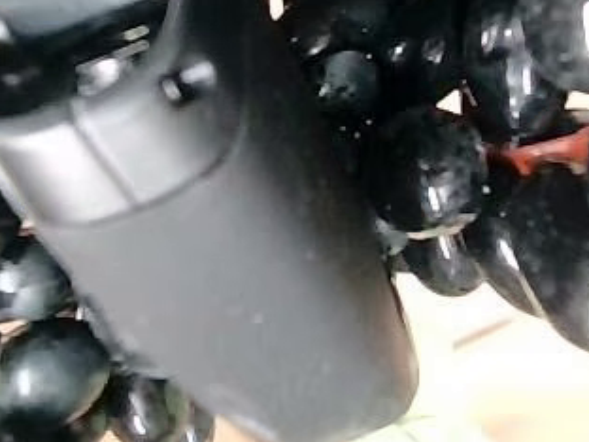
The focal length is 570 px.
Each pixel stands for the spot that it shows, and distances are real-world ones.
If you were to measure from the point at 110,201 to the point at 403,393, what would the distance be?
70mm

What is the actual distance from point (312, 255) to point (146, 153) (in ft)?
0.093

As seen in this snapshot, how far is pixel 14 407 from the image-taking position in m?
0.098

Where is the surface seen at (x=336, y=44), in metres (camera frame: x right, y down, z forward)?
(0.007, -0.031, 0.097)

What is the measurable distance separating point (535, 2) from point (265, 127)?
0.041 meters

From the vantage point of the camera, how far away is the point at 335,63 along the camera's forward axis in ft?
0.317

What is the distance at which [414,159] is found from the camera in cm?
8.8

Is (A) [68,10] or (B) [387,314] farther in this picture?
(B) [387,314]

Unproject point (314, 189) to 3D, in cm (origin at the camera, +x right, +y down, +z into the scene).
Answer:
(0.3, -0.4, 7.5)

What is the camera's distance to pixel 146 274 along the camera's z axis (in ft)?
0.228

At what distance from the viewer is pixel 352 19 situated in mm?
97

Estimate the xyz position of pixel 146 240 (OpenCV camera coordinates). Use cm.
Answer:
(-1.6, 0.2, 6.5)

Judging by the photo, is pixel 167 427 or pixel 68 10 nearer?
pixel 68 10

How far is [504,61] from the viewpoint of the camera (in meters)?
0.083

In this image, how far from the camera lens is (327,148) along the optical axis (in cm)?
7.9

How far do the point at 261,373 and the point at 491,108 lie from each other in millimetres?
55

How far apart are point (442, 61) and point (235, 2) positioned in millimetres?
45

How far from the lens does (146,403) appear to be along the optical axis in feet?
0.360

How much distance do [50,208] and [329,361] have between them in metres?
0.047

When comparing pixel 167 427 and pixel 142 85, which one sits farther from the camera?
pixel 167 427

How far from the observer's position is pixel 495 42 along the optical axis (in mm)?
82
